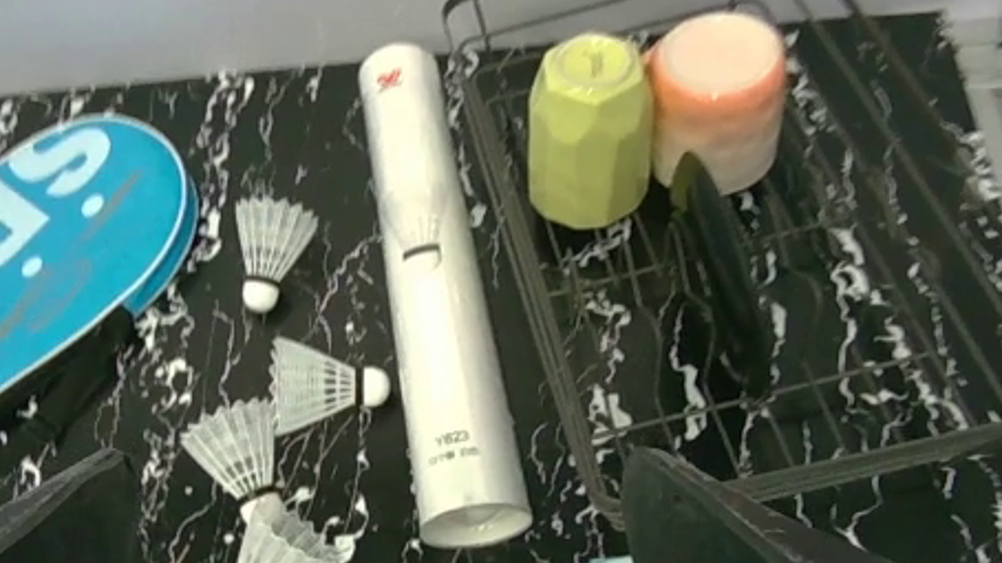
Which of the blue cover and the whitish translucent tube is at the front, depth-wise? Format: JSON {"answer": "whitish translucent tube"}
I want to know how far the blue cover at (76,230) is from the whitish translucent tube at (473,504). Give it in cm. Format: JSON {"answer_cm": 43.0}
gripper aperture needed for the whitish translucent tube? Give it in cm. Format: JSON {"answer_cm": 5.9}
